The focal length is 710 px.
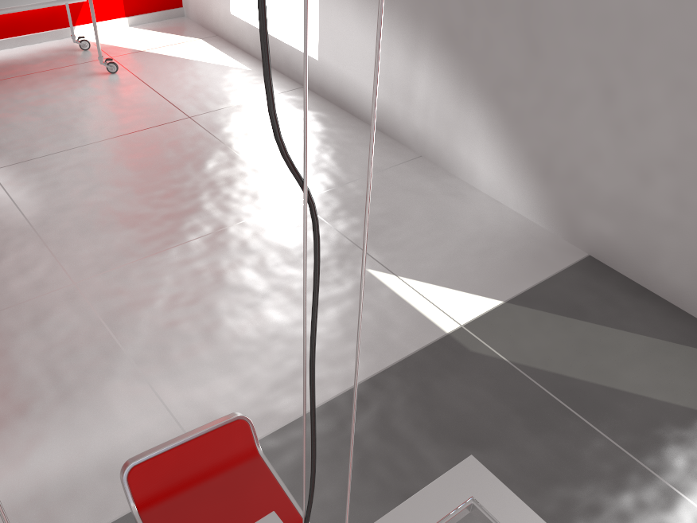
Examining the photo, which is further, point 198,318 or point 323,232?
point 323,232

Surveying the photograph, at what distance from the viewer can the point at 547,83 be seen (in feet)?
13.5

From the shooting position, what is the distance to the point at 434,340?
3.63 metres

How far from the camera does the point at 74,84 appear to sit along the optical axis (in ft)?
19.6

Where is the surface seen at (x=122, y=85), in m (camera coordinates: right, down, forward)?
(-1.92, -1.49, 6.00)

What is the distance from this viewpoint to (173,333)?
3.59 metres

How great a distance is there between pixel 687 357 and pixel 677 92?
1.34 meters

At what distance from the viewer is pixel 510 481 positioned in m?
2.96

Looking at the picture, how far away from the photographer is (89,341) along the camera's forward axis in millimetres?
3520

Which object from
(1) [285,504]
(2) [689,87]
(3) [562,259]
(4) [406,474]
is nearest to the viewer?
(1) [285,504]

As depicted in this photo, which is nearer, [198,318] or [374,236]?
[198,318]

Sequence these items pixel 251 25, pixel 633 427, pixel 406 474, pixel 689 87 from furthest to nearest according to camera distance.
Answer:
pixel 251 25, pixel 689 87, pixel 633 427, pixel 406 474

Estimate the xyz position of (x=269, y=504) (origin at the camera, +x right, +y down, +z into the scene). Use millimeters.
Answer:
(-222, 682, 1981)

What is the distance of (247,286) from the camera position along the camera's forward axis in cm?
391

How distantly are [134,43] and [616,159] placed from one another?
15.8ft

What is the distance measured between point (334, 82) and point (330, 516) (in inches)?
152

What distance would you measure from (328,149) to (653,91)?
7.77 feet

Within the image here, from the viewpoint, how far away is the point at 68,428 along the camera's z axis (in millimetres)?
3085

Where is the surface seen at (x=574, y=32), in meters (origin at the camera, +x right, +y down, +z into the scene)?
(1.23, -1.25, 3.85)

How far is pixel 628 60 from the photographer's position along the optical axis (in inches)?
144

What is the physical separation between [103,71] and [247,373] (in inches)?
156

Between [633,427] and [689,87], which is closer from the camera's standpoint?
[633,427]

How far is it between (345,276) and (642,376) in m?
1.64
